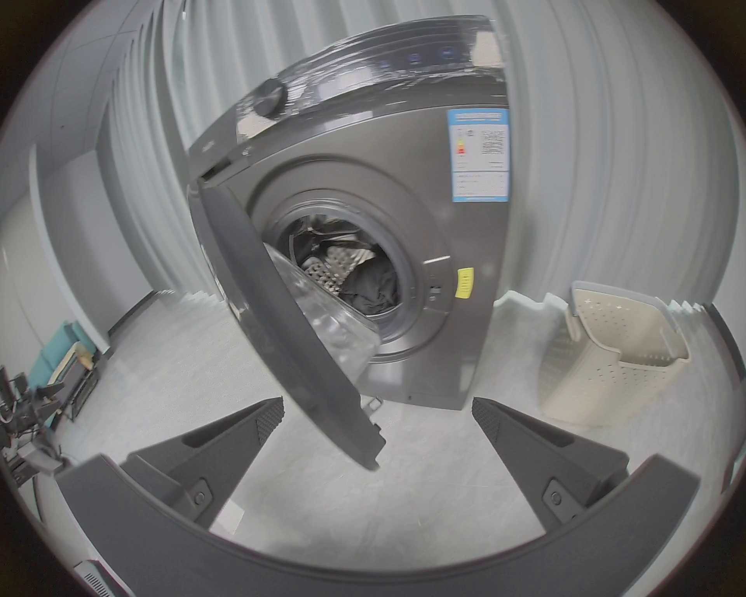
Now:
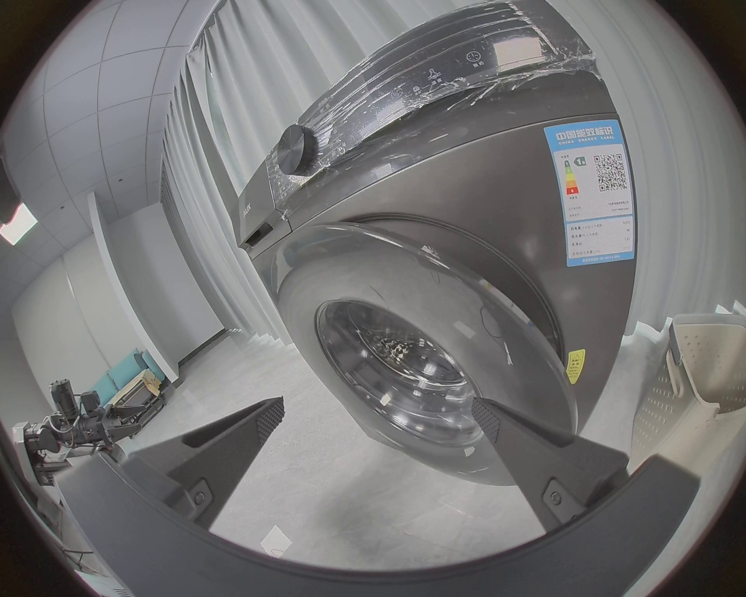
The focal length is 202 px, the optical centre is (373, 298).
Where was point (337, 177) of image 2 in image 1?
[298, 124]
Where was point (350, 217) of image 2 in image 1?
[301, 156]
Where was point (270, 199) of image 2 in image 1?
[234, 137]
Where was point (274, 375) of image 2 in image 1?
[209, 332]
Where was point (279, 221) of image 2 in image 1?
[240, 156]
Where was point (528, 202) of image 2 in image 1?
[428, 156]
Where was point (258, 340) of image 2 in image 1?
[190, 299]
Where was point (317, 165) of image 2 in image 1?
[285, 113]
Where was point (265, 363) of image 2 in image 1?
[198, 322]
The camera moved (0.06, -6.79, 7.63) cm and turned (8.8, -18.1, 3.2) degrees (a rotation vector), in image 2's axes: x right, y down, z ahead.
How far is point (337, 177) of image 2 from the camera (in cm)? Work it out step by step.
In image 1: (298, 124)
Lens distortion: too large to triangulate
Depth ≈ 19.1 cm
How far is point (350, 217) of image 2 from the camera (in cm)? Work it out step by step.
In image 1: (301, 156)
Lens distortion: too large to triangulate
Depth ≈ 21.5 cm
